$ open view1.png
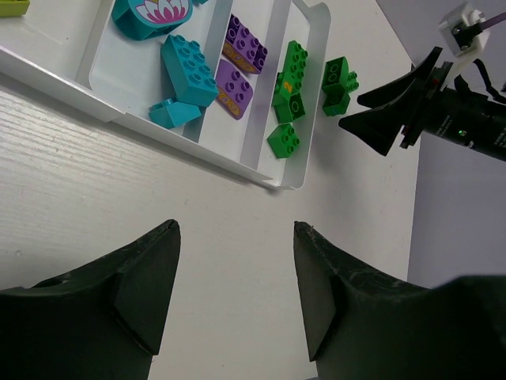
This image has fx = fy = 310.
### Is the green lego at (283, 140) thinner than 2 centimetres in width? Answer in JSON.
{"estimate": false}

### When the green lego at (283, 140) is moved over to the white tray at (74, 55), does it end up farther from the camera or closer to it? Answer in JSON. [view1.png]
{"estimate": "closer"}

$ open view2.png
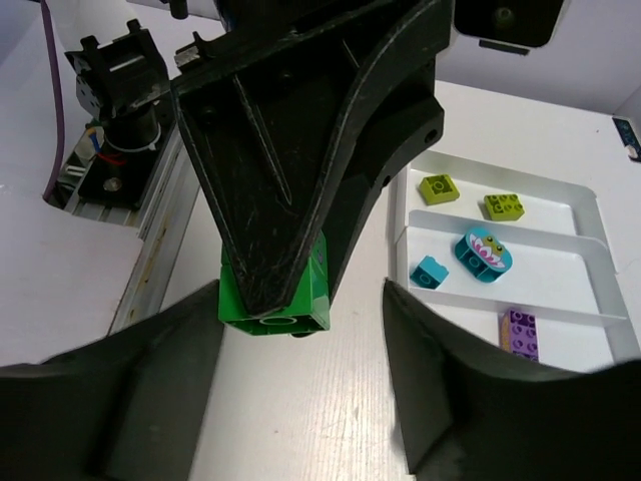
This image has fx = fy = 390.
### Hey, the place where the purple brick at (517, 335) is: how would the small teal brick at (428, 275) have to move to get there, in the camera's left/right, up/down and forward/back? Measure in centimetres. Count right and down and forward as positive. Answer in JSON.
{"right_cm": 9.5, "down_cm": 6.5, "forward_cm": -1.1}

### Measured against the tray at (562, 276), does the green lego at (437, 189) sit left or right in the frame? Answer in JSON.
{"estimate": "left"}

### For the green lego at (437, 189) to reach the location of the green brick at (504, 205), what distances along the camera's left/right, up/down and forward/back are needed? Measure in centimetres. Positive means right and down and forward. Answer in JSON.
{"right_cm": 9.1, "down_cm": 2.0, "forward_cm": 0.4}

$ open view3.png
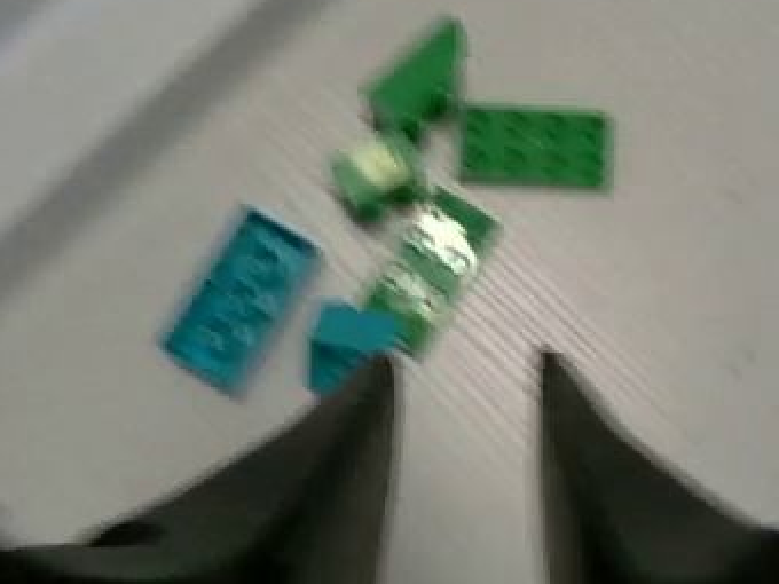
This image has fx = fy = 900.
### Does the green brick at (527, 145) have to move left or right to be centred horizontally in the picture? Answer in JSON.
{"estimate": "left"}

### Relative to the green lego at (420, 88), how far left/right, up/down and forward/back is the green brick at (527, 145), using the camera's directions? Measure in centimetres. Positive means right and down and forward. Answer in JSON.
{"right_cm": 4.4, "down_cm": 2.2, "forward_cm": 0.7}

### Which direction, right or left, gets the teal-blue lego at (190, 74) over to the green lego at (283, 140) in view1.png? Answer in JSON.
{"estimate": "right"}

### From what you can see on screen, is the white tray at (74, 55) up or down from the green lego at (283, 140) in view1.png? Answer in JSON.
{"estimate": "up"}

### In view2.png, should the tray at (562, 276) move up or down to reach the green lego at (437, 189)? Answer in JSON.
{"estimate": "up"}

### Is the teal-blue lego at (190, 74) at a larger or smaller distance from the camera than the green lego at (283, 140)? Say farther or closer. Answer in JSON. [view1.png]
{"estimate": "closer"}

